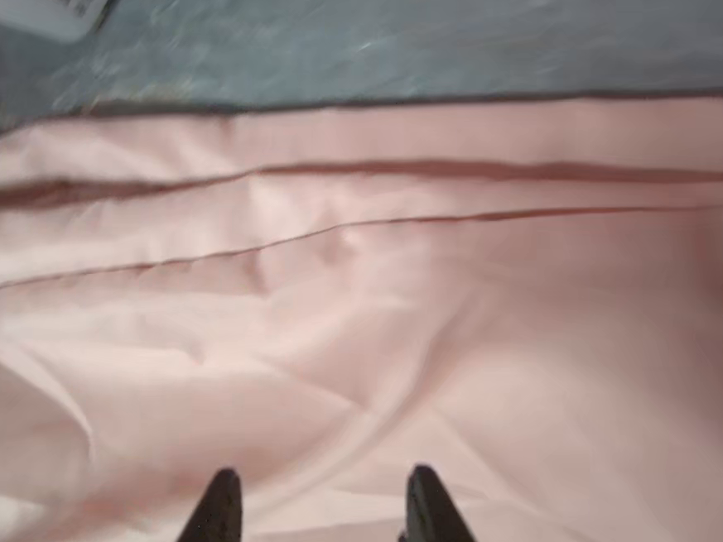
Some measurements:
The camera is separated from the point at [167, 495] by 23 centimeters.
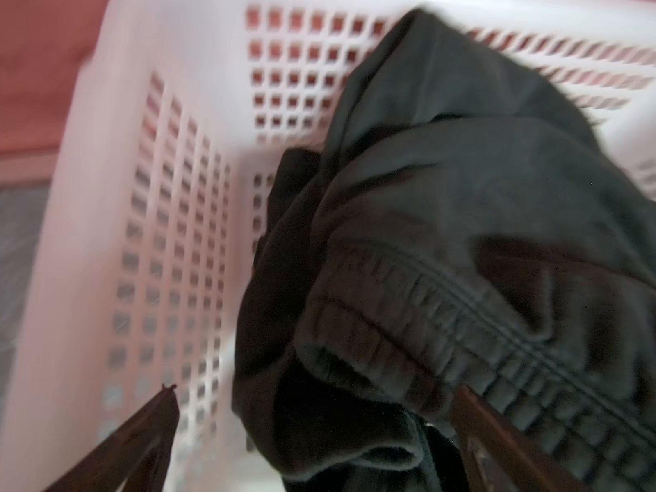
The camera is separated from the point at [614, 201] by 16 centimeters.
